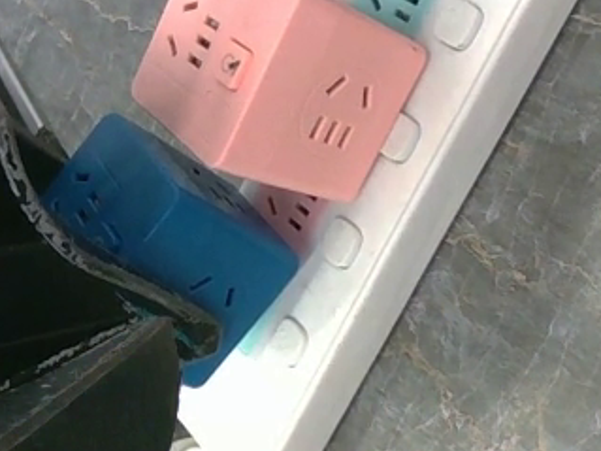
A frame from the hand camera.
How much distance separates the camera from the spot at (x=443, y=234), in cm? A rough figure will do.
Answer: roughly 29 centimeters
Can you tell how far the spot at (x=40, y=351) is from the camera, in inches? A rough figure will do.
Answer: roughly 9 inches
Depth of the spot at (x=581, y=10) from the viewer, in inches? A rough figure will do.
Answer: roughly 10 inches
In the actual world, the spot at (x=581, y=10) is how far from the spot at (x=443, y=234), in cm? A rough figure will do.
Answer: roughly 9 centimeters
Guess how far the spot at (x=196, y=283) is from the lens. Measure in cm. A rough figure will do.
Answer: roughly 26 centimeters
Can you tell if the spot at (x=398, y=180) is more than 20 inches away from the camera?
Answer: no
